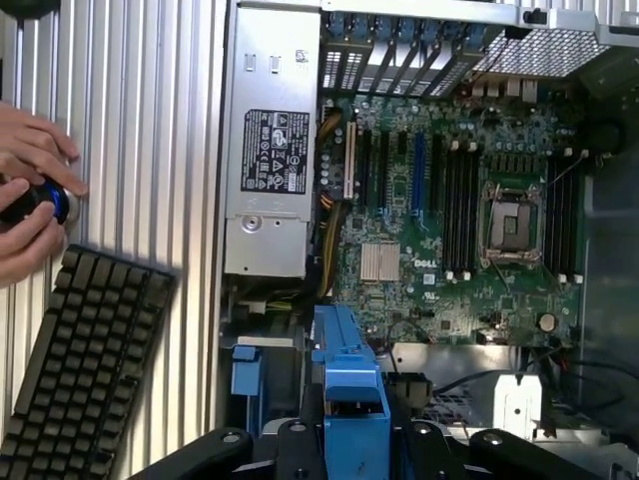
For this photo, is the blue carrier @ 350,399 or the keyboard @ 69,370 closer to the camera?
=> Looks like the blue carrier.
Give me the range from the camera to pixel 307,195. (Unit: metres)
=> I'd estimate 0.309 m.
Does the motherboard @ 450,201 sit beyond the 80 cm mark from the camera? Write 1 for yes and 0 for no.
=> 0
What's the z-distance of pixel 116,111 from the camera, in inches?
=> Close to 18.4 in.
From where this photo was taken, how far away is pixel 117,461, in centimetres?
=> Its depth is about 45.6 cm.
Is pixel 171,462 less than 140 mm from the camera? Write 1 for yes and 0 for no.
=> 1
